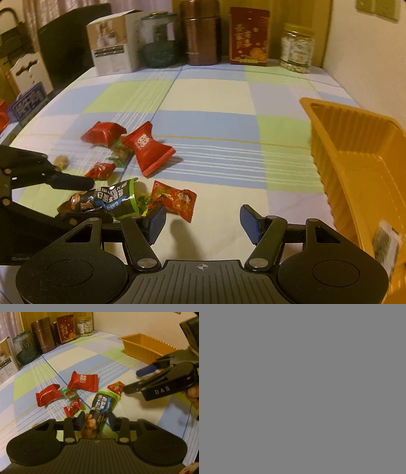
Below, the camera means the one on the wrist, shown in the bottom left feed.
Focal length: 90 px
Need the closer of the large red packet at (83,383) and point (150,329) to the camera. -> The large red packet at (83,383).
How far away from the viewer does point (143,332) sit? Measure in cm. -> 38.9 centimetres.
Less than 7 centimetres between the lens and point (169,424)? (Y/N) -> N.
